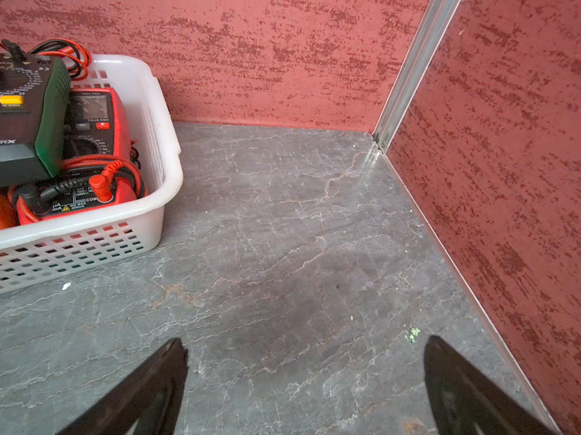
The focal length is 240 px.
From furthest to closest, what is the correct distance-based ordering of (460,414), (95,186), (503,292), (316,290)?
(503,292)
(316,290)
(95,186)
(460,414)

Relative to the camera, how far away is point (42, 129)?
0.189m

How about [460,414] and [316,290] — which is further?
[316,290]

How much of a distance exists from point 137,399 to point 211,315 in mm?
189

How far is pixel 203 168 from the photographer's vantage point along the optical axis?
0.376 metres

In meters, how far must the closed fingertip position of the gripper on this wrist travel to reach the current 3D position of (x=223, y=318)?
0.177

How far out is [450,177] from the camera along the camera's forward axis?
0.402 m

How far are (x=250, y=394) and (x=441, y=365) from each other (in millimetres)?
186

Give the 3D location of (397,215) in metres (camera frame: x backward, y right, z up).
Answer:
(-0.379, 0.169, 0.004)

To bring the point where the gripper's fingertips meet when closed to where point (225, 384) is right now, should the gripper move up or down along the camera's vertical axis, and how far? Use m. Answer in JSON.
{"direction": "down", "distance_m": 0.087}

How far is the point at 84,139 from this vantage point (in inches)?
9.55

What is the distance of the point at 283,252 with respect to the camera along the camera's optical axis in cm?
30.8

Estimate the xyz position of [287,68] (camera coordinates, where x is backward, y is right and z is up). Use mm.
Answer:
(-431, -4, 247)

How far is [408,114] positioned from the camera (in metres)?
0.490

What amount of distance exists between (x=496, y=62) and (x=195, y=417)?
51.8 cm

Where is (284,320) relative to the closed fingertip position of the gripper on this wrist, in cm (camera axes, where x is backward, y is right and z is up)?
(-16.3, -1.1, -5.2)

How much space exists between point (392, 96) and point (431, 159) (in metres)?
0.151

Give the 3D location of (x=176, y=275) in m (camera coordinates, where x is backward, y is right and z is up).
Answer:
(-0.271, -0.122, -0.058)

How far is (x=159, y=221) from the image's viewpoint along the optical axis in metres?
0.251

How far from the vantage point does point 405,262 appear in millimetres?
326

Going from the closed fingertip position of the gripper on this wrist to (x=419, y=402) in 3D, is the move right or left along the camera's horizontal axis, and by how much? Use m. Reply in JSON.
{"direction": "right", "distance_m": 0.119}

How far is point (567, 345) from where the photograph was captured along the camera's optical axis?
0.262m

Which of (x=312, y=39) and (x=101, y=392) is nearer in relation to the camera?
(x=101, y=392)

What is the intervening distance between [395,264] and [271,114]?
352 mm

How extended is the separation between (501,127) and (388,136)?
23.7 cm

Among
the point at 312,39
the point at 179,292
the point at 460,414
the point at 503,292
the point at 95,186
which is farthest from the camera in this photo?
the point at 312,39
